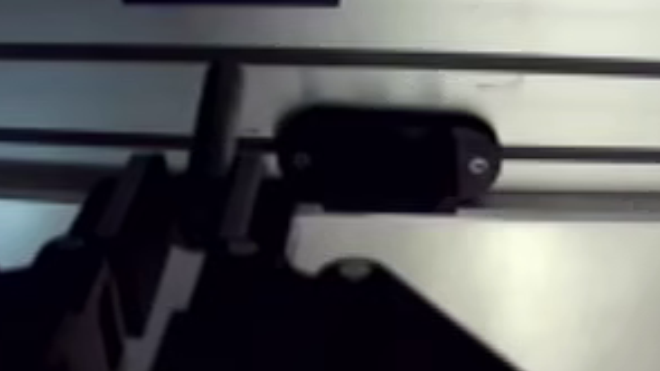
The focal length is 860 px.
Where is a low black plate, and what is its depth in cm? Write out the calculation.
Location: (388, 157)
Opposite edges: (387, 106), (387, 211)
Apparent size = 211 − 106 = 105 px
Physical size ≈ 5.0 cm
Distance = focal length × physical size / apparent size = 860 × 5.0 / 105 = 41.0 cm
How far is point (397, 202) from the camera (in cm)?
39.8
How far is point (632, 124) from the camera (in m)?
0.391
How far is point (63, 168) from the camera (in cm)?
41.9
